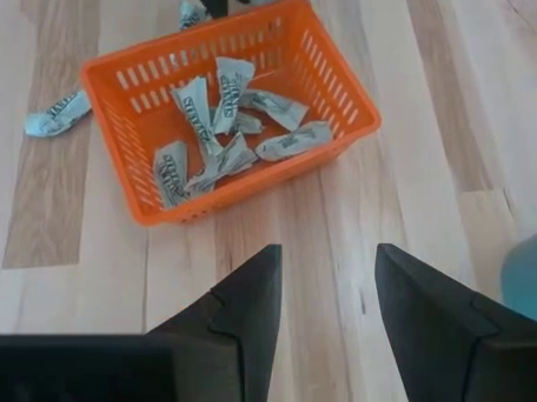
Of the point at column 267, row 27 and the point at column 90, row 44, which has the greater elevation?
point at column 267, row 27
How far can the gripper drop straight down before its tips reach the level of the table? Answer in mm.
145
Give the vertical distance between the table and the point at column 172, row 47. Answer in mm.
50
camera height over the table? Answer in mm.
253
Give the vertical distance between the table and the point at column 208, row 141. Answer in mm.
22
